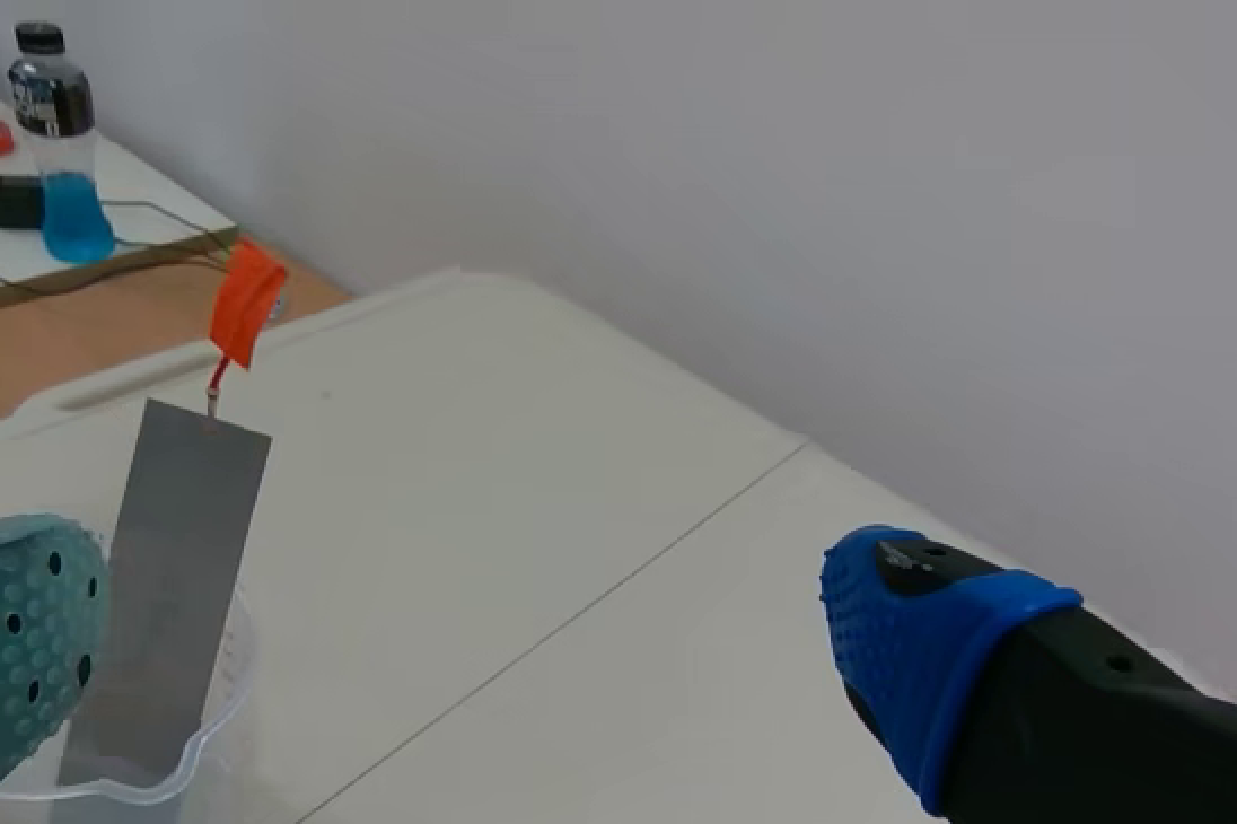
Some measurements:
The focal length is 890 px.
Prompt: Looking at this picture, how long is the blue solution near (77,235)? Reply in plain English.
Response: around 9 centimetres

Prompt: Checking: how far is the blue solution near (77,235) from my camera right now? Reply in plain English.
Response: Looks like 94 centimetres.

Prompt: For a two-finger grasp, how wide is the blue solution near (77,235)? Reply in plain English.
Response: About 6 centimetres across.

Prompt: Taking depth into account, what's the distance between the bottle near (48,86) and the blue solution near (77,235)? Reply in plain English.
Response: roughly 16 centimetres

